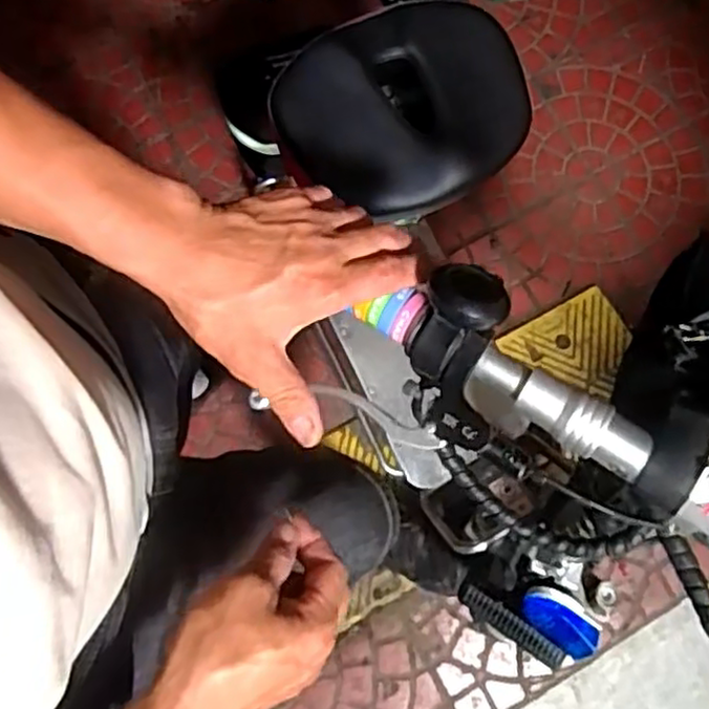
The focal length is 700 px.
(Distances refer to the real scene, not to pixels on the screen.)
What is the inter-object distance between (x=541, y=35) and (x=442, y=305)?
1.269m

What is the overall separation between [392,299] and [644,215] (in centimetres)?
113.5

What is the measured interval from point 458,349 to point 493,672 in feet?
3.485

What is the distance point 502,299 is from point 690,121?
4.176ft

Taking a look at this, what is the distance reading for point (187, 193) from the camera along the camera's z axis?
41.3 cm

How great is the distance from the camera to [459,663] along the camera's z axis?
133.9 centimetres

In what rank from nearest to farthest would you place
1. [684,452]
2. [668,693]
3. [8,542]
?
[8,542]
[684,452]
[668,693]

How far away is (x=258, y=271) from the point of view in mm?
414

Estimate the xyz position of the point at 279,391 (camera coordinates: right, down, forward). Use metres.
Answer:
(-0.044, 0.018, 0.437)

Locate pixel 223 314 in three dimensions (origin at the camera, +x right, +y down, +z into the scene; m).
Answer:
(-0.074, -0.027, 0.415)

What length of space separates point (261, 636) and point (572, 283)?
110.2 centimetres

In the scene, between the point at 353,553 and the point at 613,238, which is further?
the point at 613,238

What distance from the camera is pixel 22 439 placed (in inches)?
13.59

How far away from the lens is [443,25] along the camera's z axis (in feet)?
2.209

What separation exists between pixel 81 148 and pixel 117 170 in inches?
0.88

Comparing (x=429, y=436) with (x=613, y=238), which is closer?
(x=429, y=436)

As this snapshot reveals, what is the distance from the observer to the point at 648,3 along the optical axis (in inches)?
56.09

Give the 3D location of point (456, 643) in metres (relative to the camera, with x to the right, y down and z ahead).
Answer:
(0.184, 0.482, 1.341)

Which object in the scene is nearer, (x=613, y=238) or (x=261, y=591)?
(x=261, y=591)

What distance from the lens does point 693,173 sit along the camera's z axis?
1.403 metres

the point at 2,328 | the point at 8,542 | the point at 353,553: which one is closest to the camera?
the point at 8,542

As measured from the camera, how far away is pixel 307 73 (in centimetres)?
65.1

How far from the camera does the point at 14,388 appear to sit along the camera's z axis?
1.141 feet
